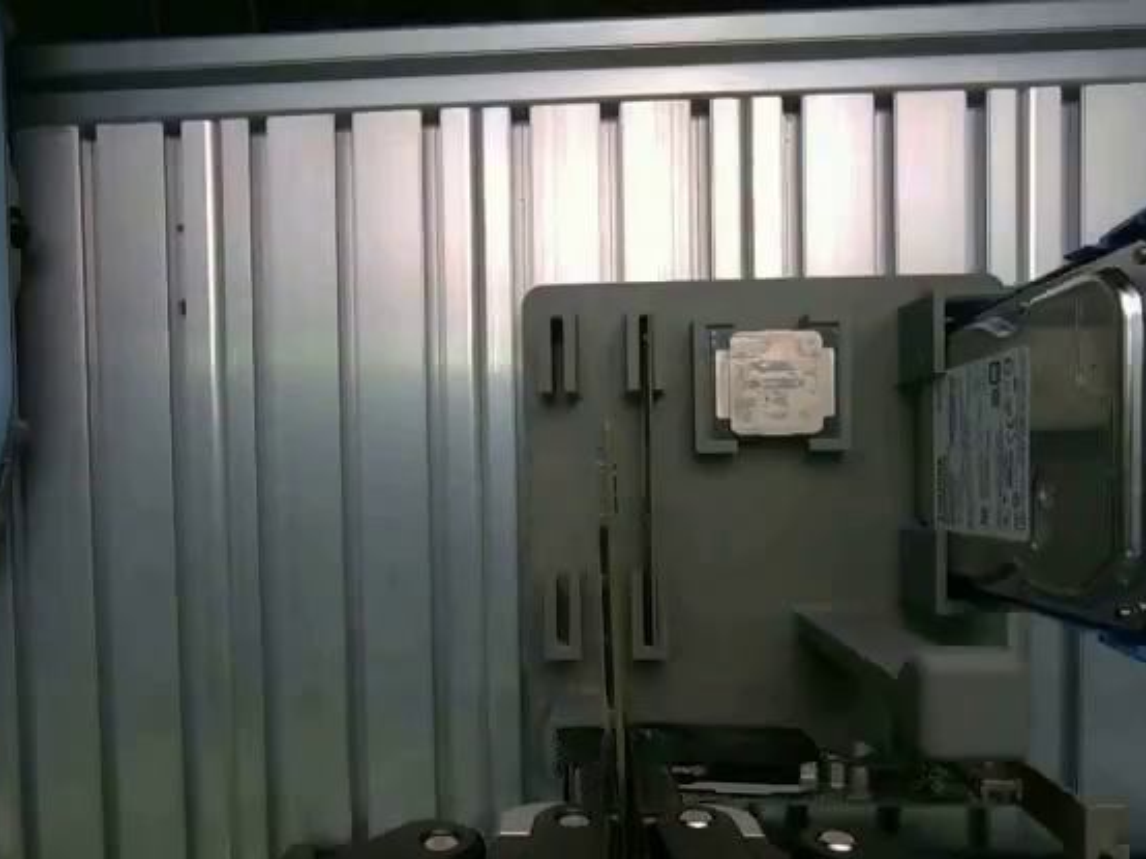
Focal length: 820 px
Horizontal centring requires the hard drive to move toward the left.
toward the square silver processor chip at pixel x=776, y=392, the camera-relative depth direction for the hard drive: farther
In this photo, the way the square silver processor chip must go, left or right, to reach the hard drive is right.
